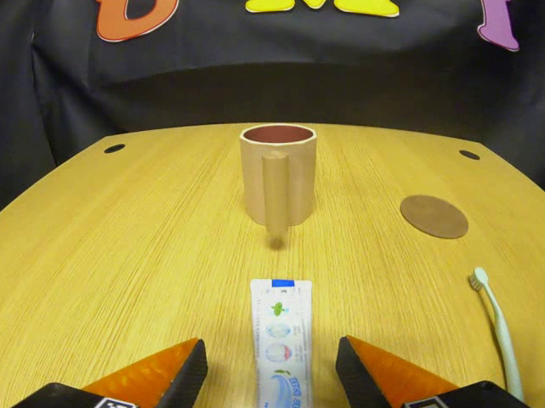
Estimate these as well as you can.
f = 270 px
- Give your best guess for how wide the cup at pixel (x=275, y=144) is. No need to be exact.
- The cup at pixel (x=275, y=144) is approximately 7 cm in width.
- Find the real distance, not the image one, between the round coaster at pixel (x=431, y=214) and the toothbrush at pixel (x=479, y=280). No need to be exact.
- The round coaster at pixel (x=431, y=214) and the toothbrush at pixel (x=479, y=280) are 12 cm apart.
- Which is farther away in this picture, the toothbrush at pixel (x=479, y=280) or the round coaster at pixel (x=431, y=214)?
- Between the toothbrush at pixel (x=479, y=280) and the round coaster at pixel (x=431, y=214), the more distant from the lens is the round coaster.
